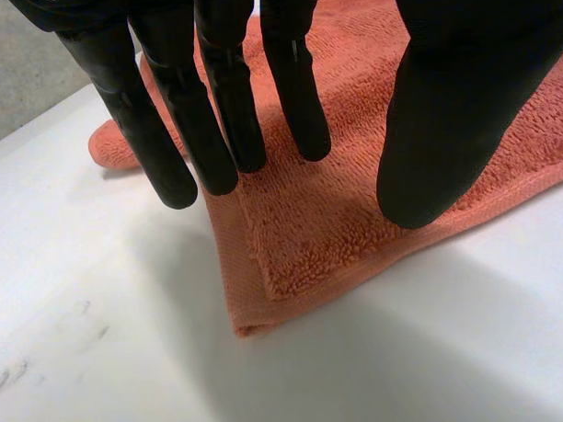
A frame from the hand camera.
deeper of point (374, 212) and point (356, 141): point (356, 141)
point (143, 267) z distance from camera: 172 millimeters
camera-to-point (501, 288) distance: 113 millimeters
